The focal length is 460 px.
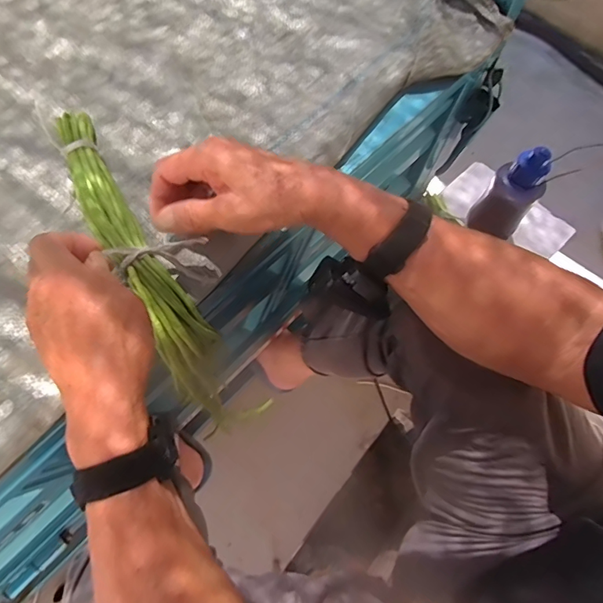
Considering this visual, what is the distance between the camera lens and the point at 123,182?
0.442m

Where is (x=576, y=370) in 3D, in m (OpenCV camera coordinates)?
(0.207, 0.052, 0.361)

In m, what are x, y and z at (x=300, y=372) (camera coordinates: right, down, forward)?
(-0.002, 0.121, 0.793)

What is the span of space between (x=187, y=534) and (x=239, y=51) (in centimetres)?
49.3

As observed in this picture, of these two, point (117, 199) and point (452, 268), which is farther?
point (117, 199)

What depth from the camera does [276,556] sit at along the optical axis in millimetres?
1083

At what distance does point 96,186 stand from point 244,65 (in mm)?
228

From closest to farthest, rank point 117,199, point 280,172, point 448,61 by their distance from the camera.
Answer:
point 280,172, point 117,199, point 448,61

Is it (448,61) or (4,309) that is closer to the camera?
(4,309)

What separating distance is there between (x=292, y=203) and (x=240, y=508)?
0.862 meters

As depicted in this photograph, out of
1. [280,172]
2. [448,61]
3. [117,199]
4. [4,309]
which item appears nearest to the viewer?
[280,172]

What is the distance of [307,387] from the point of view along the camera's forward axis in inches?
34.58

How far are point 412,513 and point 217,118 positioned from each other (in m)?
0.762

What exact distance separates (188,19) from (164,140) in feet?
0.606

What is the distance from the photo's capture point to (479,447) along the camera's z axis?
449 mm

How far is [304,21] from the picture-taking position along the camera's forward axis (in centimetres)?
54.5

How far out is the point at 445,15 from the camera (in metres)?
0.550

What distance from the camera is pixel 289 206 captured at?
13.37 inches

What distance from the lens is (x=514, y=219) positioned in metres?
0.935

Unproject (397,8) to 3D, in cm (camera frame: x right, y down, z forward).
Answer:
(11.6, -35.6, 55.6)

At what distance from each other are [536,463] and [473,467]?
0.056 meters

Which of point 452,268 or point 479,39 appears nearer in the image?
point 452,268

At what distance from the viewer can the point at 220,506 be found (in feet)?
3.249
